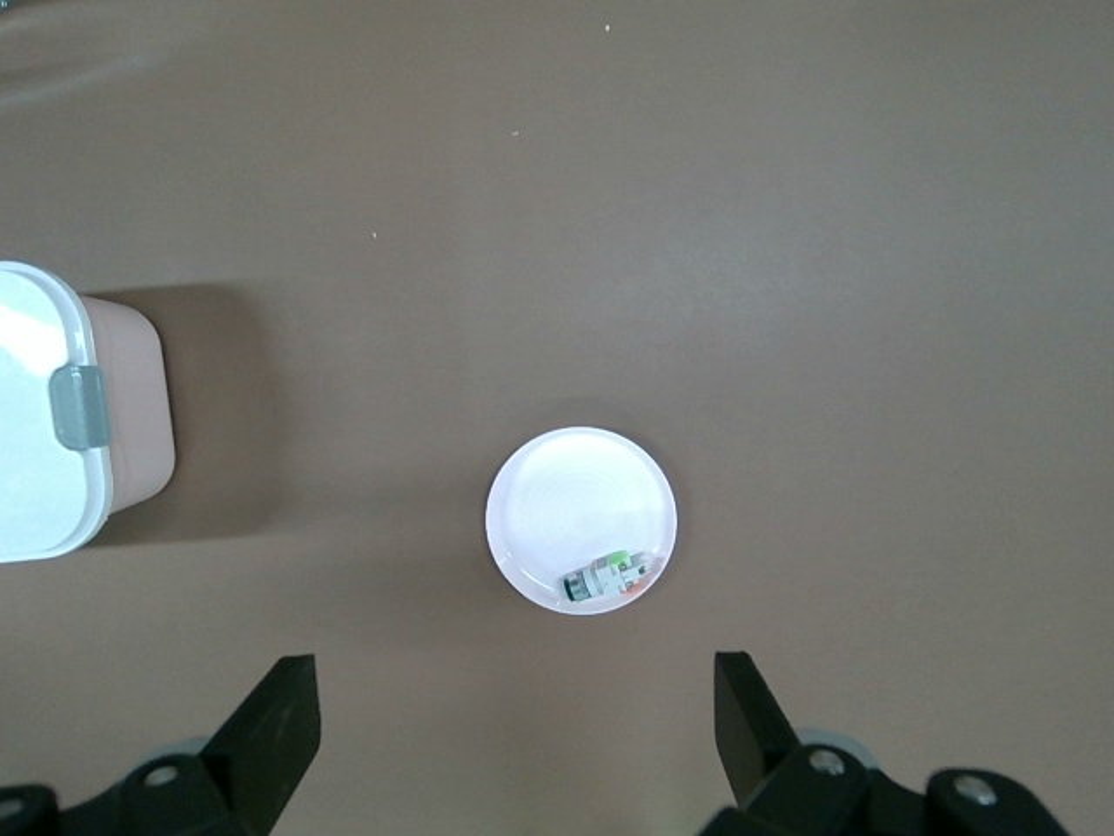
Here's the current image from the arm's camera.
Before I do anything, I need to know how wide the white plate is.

18.4 cm

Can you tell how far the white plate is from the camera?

66.0 cm

